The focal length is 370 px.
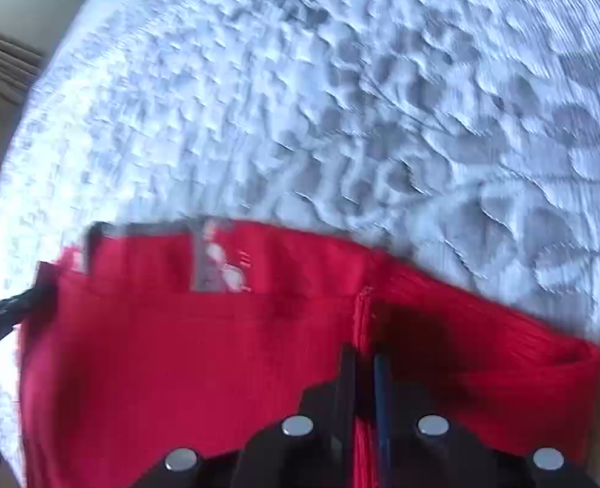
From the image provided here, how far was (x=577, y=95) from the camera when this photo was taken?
0.112 m

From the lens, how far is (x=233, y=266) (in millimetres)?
187

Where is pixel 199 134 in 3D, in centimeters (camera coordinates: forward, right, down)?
(26.4, -7.7, -8.1)

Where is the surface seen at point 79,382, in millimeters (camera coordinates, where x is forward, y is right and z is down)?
(246, -183, 106)

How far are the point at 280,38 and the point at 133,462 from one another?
30.8cm

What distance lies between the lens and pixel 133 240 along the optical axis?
0.252m

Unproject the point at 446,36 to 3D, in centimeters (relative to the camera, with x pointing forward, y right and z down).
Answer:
(16.3, 7.3, -11.2)

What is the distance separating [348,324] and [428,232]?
48 mm

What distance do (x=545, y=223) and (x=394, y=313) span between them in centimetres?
6.5

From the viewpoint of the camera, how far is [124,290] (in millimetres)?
241

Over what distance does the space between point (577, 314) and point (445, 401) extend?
5.3 centimetres

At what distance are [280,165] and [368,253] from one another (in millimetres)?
83

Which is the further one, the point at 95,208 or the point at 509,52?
the point at 95,208

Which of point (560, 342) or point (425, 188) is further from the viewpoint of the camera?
point (425, 188)

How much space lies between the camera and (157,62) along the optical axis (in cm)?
35.8

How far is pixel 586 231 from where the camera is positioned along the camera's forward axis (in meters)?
0.100

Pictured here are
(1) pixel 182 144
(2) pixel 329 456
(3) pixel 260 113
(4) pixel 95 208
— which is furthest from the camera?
(4) pixel 95 208

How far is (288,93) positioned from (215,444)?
0.203 meters

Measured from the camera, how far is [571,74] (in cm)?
11.5

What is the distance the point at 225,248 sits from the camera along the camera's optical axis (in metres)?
0.193

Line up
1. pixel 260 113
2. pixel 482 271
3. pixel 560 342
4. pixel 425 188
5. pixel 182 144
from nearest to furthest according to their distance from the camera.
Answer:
pixel 560 342 → pixel 482 271 → pixel 425 188 → pixel 260 113 → pixel 182 144

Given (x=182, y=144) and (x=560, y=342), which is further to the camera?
(x=182, y=144)

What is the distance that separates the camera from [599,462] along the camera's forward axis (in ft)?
0.240
